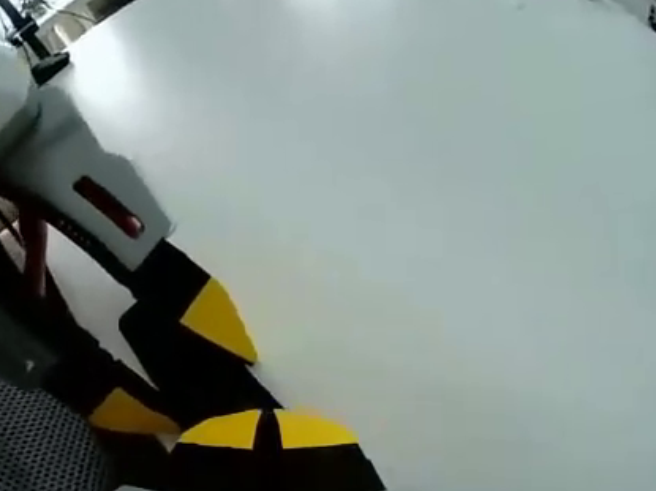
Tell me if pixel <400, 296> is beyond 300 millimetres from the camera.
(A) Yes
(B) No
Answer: B
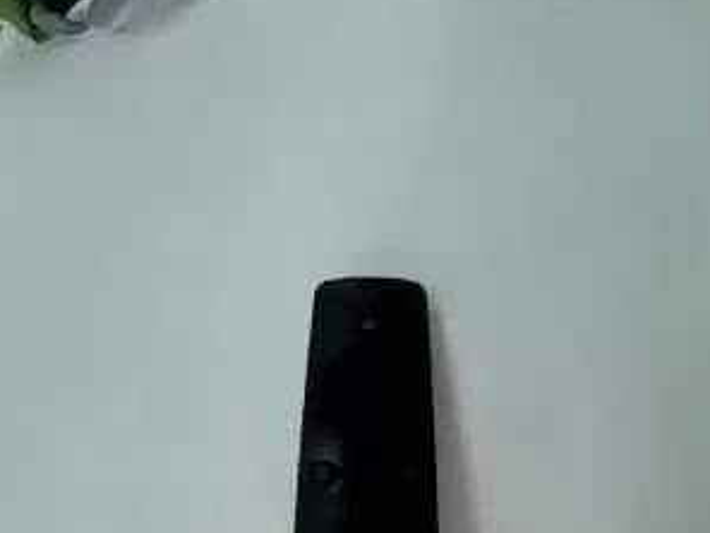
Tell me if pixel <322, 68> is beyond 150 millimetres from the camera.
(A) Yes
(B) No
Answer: A
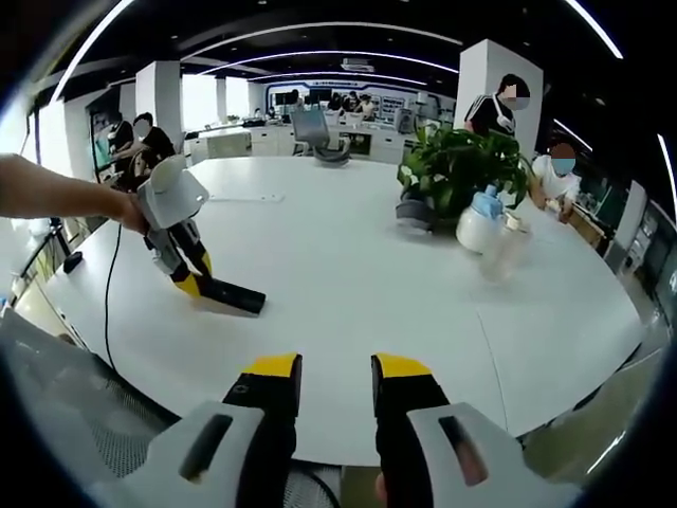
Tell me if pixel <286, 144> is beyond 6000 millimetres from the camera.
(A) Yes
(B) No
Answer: B
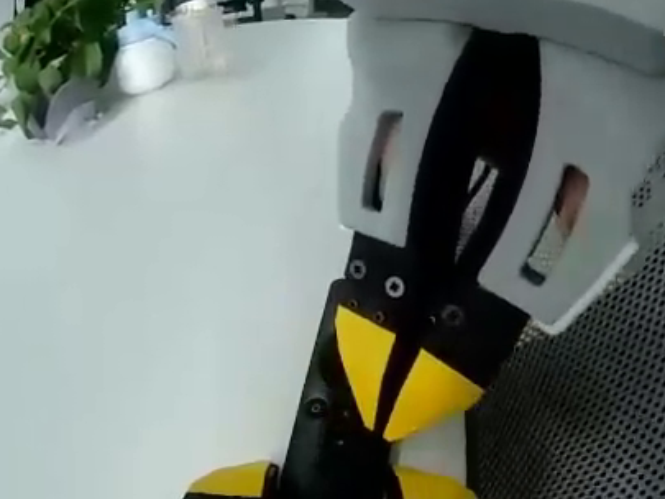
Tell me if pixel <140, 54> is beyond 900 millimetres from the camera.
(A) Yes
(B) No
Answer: B
